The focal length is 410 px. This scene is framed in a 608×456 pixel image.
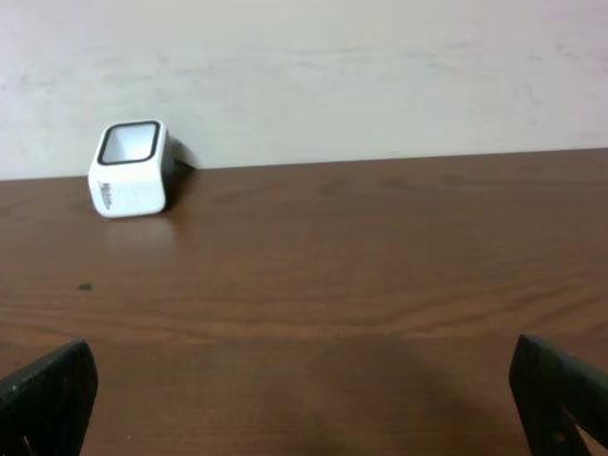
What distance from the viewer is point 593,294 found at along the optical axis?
0.338 meters

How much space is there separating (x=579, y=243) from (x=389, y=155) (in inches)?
10.93

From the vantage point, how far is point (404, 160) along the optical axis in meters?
0.595

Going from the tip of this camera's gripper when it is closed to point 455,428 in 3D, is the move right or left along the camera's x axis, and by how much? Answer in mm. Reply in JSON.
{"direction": "right", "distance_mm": 94}

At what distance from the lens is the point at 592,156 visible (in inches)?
22.04

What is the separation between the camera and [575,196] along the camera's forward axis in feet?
1.549

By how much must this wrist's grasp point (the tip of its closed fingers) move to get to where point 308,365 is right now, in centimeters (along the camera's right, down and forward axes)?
(0.5, 6.6, 20.5)

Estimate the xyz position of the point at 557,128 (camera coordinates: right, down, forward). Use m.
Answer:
(0.355, -0.139, 0.575)

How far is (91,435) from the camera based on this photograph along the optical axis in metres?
0.264

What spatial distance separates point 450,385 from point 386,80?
40.7 cm

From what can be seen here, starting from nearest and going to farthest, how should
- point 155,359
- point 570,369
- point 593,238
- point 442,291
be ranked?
point 570,369
point 155,359
point 442,291
point 593,238

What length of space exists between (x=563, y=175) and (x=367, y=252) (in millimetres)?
300

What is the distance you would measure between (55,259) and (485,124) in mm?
572

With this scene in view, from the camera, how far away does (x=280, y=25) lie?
1.698 ft

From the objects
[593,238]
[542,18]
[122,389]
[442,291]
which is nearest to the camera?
[122,389]

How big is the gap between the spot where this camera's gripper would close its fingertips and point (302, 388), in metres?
0.203

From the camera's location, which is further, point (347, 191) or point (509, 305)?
point (347, 191)

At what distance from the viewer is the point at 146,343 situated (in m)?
0.329

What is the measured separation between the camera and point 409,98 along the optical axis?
55.9cm

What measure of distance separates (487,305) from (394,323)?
0.079 metres

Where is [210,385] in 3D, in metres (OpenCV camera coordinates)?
(-0.066, 0.112, 0.291)

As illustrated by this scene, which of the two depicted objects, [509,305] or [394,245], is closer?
[509,305]

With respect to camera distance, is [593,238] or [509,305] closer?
[509,305]

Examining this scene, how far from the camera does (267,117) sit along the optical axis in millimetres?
580

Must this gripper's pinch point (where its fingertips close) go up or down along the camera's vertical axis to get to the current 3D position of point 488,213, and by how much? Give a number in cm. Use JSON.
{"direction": "up", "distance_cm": 5.1}

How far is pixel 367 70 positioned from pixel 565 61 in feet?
0.830

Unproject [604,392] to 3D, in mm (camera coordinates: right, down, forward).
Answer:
(49, 27, 67)
